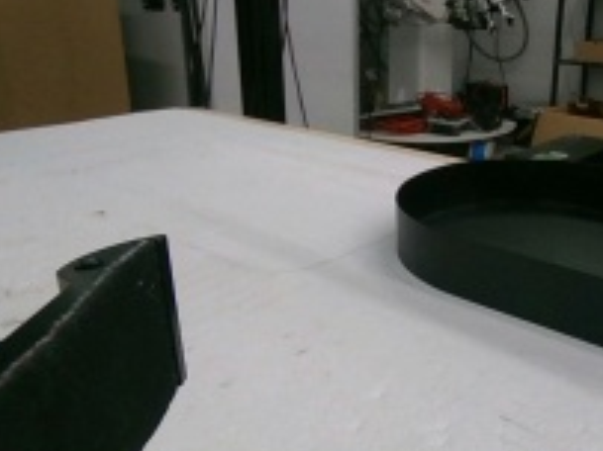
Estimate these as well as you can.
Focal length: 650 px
[request] Range to the spot at pixel (108, 167), in meters? Reply in plain English.
[reply] It's 0.548 m away.
[request] Please determine how far apart the spot at pixel (310, 16) and the spot at pixel (227, 170) are. Report lengths in meters. Reply in plain English.
[reply] Somewhere around 2.194 m.
[request] which of the spot at pixel (405, 413) and the spot at pixel (577, 37) does the camera see from farther away
Reply in plain English.
[reply] The spot at pixel (577, 37) is more distant.
